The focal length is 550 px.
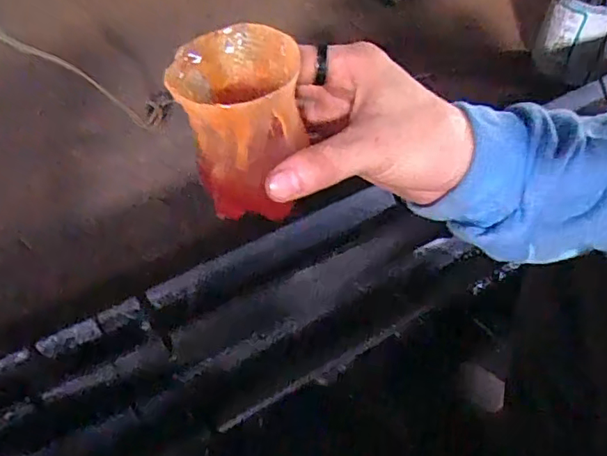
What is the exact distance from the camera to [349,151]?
0.256 m

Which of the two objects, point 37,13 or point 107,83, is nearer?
point 107,83

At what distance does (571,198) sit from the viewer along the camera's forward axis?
0.998 feet

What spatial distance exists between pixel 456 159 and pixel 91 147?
0.925m

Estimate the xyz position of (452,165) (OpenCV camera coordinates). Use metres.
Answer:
(0.075, -0.031, 0.275)

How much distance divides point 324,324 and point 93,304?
0.498m

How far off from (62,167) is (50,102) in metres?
0.120

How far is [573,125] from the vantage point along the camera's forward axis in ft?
0.966

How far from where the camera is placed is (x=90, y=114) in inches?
40.85

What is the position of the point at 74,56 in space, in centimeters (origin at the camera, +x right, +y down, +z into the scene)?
(-60.9, -45.5, 144.8)

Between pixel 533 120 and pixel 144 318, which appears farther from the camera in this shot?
pixel 144 318

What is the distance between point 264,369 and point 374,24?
1.165 m

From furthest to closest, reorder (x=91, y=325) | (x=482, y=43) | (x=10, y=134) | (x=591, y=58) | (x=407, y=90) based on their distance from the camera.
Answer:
(x=482, y=43), (x=591, y=58), (x=10, y=134), (x=91, y=325), (x=407, y=90)

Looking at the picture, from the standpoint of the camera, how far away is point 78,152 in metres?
1.042

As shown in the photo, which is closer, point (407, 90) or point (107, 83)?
point (407, 90)

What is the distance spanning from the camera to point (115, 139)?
3.512ft

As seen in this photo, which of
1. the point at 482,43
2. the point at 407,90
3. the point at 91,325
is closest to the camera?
the point at 407,90

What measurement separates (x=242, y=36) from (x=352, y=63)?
0.059m

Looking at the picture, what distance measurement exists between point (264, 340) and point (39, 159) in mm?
714

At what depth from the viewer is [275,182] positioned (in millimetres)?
255

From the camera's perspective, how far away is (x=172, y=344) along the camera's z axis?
1.521ft

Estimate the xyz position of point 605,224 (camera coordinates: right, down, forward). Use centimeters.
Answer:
(17.5, -0.2, 31.6)

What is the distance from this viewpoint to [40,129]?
1001 mm
